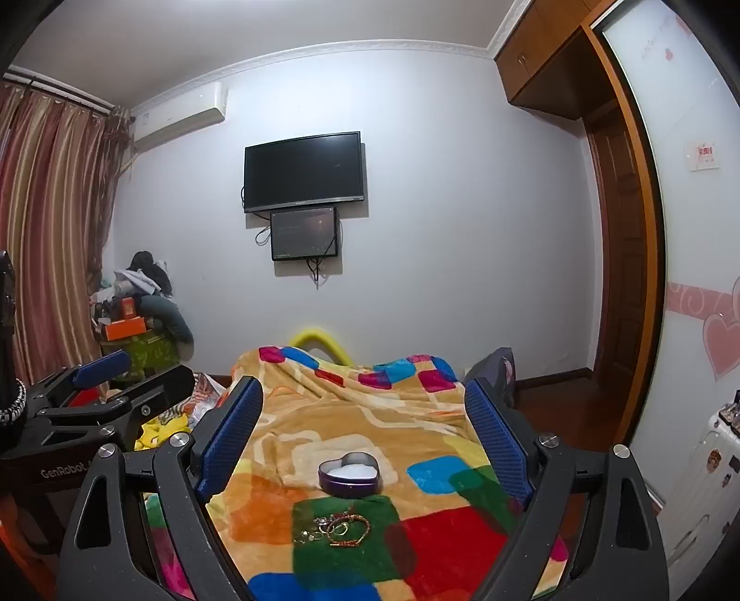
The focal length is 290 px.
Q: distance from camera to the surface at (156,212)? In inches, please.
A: 63.1 inches.
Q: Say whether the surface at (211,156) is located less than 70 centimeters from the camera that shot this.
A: No.
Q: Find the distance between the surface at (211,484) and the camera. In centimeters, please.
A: 7.1 centimeters.
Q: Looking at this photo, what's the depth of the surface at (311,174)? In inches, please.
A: 58.5 inches.
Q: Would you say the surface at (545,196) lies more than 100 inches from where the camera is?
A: No.
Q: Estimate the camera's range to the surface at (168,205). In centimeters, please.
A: 159.5 centimeters.
